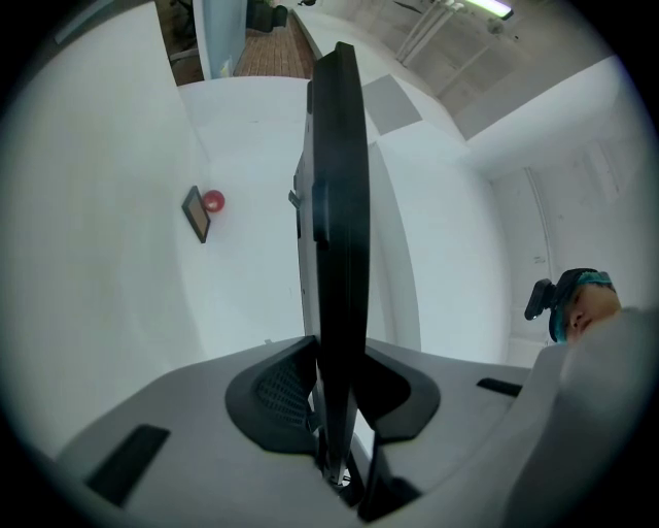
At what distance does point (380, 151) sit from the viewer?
0.548 metres

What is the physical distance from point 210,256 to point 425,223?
821 millimetres

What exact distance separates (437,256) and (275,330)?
693 millimetres

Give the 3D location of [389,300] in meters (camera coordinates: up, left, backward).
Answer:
(-0.175, -0.268, -0.654)

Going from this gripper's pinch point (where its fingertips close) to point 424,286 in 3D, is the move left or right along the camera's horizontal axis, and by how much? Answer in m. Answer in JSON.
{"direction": "right", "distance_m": 0.354}

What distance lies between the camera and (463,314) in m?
0.612

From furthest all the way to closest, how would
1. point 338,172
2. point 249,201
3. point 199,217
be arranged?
1. point 249,201
2. point 199,217
3. point 338,172

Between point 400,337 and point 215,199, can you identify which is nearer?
point 215,199

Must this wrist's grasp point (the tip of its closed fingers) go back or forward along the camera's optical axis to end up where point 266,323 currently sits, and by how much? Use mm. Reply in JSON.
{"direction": "forward", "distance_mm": 379}

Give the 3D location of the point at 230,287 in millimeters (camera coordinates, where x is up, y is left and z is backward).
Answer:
(-87, 330, -463)

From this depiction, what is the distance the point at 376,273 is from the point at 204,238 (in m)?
0.653

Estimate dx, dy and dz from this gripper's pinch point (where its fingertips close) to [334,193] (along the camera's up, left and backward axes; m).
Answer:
(0.082, 0.006, 0.048)

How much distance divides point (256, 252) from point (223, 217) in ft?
0.563

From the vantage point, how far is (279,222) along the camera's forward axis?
1.754ft

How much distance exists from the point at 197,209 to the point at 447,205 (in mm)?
1048

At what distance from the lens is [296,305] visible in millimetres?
526

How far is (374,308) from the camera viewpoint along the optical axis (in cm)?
62.0

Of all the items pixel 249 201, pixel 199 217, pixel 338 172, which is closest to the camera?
pixel 338 172

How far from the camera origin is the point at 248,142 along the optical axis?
41.9 cm

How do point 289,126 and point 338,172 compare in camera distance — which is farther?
point 289,126

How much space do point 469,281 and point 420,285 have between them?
41.6cm

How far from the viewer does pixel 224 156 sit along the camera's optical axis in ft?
1.395

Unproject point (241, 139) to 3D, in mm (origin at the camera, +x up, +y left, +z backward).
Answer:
(407, 294, -401)

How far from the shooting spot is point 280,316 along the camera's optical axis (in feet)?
1.663

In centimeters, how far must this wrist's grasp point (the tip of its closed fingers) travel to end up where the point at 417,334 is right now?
63.1

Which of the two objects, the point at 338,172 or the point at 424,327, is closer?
the point at 338,172

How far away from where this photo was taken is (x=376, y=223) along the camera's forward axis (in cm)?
68.0
